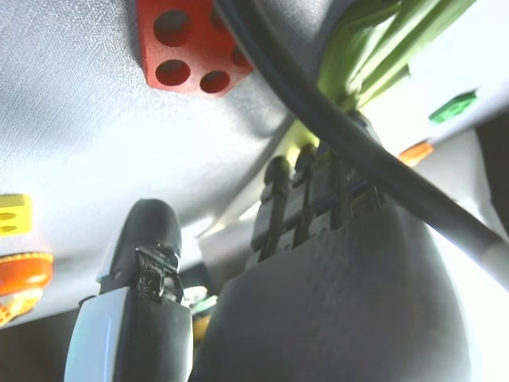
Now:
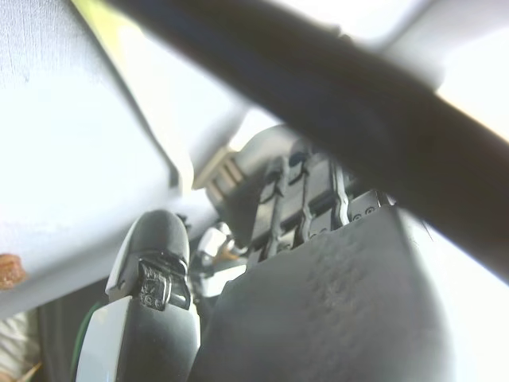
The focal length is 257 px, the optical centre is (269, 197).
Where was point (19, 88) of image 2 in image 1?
[196, 181]
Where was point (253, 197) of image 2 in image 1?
hidden
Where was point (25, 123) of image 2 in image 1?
[171, 197]
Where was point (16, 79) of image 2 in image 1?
[200, 177]
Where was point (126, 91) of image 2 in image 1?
[237, 188]
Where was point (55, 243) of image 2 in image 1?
[60, 280]
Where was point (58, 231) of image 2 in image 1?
[79, 269]
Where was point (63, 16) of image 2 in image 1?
[254, 156]
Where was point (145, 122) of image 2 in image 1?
[225, 204]
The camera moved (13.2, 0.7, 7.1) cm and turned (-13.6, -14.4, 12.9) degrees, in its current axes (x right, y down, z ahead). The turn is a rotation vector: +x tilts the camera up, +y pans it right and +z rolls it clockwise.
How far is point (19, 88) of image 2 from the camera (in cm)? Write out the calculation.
Match in image 1: (196, 181)
Lens distortion: too large to triangulate
Depth by eye ≈ 14.7 cm
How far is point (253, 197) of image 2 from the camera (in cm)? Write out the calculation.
Match in image 1: hidden, so can't triangulate
Depth by eye ≈ 37.7 cm
